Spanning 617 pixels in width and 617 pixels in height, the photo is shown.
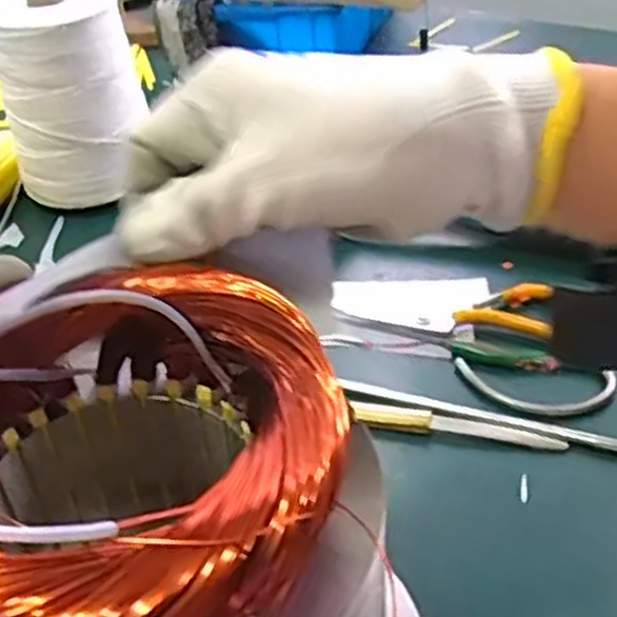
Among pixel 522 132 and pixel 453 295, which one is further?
pixel 453 295

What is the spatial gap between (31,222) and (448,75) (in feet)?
1.660

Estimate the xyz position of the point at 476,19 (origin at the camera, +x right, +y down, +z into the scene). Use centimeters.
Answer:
(19.5, -33.7, 94.9)

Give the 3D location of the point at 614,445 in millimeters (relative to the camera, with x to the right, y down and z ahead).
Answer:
(160, 72, 432)

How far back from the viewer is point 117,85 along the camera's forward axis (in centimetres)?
64.9

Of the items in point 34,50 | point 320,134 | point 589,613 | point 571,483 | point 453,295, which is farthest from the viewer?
point 34,50

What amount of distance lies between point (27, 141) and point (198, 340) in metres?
0.457

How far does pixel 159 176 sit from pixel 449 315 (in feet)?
0.941

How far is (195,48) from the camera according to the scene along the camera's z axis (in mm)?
828

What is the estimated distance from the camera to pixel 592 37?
889mm

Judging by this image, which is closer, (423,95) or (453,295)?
(423,95)

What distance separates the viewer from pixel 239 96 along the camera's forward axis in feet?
0.839

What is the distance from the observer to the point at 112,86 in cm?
64.8

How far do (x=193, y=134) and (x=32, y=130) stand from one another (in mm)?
421

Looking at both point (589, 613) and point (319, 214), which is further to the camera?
point (589, 613)

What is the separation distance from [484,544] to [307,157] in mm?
238

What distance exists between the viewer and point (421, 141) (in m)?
0.243

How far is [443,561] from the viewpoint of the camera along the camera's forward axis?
38.6 cm

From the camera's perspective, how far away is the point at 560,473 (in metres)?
0.428

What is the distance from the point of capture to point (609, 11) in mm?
1666

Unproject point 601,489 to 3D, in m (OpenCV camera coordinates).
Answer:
(0.149, 0.092, 0.419)

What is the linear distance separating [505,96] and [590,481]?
252 millimetres

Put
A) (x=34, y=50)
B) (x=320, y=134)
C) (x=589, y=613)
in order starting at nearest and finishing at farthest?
(x=320, y=134) < (x=589, y=613) < (x=34, y=50)
